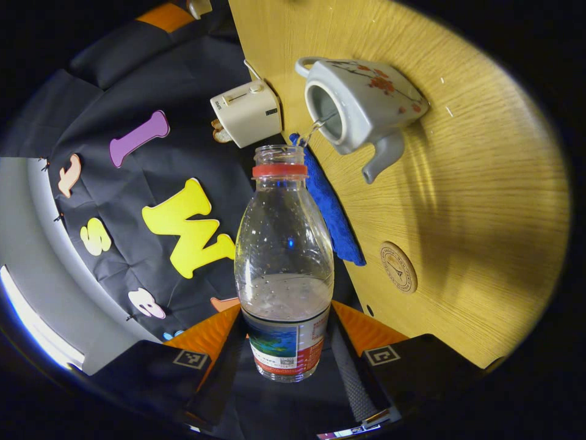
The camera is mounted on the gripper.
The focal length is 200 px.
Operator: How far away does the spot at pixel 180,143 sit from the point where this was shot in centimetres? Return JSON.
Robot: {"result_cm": 54.8}
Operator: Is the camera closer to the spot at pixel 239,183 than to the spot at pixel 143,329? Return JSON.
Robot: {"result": true}
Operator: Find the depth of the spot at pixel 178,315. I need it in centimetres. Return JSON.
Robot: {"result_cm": 67.9}
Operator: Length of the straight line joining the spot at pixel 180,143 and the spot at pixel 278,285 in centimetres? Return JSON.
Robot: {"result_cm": 69.5}
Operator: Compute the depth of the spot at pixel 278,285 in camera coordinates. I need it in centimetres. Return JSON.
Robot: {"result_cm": 8.9}
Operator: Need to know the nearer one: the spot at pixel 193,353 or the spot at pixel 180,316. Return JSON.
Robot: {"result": "spot at pixel 193,353"}
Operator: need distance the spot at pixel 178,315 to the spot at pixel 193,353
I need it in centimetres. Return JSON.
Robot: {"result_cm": 90.4}
